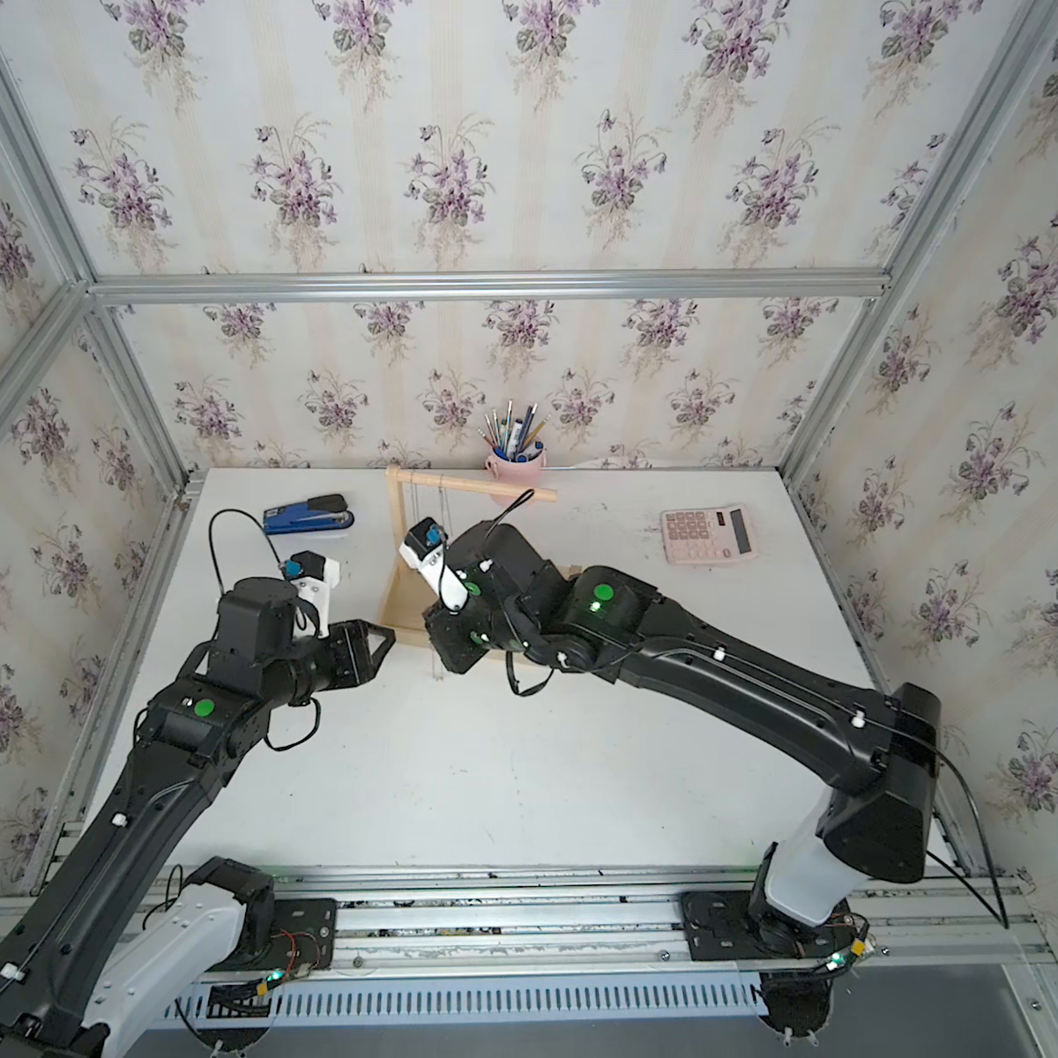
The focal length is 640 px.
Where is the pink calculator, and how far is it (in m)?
(692, 537), 1.116 m
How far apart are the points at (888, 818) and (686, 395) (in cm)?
86.9
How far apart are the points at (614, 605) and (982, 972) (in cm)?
71.3
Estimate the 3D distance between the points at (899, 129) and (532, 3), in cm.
50.1
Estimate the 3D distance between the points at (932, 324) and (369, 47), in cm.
84.7
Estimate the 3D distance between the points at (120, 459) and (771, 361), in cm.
111.8
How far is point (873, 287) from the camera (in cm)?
97.0
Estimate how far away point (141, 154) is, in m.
0.84
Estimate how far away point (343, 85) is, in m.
0.80
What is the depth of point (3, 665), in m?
0.81
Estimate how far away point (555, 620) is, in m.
0.51
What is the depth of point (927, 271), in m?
0.93
